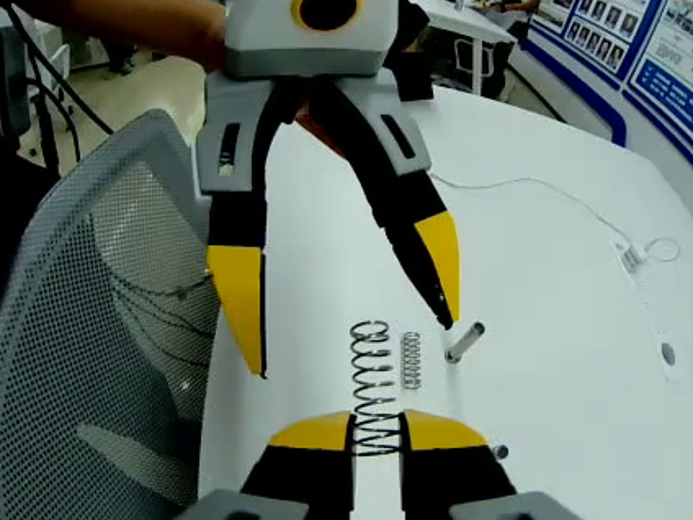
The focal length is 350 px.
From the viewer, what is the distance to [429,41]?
210.3 cm

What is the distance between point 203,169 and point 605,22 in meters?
3.576

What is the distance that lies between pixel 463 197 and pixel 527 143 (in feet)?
1.014

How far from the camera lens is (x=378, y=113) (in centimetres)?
15.1

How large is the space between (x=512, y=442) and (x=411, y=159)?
267mm

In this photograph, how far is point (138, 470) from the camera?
0.213 meters

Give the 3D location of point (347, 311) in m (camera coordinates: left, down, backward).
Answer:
(0.000, 0.049, -0.327)

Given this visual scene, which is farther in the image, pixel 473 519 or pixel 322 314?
pixel 322 314

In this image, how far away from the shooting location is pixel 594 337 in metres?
0.338

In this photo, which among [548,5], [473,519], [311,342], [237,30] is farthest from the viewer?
[548,5]

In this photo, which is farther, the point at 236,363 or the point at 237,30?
the point at 236,363

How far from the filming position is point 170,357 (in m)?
0.296

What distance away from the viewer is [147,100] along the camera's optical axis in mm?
2034

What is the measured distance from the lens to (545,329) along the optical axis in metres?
0.339

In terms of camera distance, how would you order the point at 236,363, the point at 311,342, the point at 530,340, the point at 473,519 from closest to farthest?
the point at 473,519 < the point at 236,363 < the point at 311,342 < the point at 530,340

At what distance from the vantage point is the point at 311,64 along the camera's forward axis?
0.137 m

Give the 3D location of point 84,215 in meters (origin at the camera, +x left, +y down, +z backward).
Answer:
(0.203, -0.032, -0.207)

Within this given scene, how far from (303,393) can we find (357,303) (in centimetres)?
10.5

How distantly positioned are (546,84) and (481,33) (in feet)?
6.262

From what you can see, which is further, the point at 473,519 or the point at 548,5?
the point at 548,5

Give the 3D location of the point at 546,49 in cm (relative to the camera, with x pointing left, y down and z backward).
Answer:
(-217.3, -235.4, -283.3)

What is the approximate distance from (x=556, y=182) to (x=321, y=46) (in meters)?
0.586

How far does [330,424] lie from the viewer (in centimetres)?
9.5
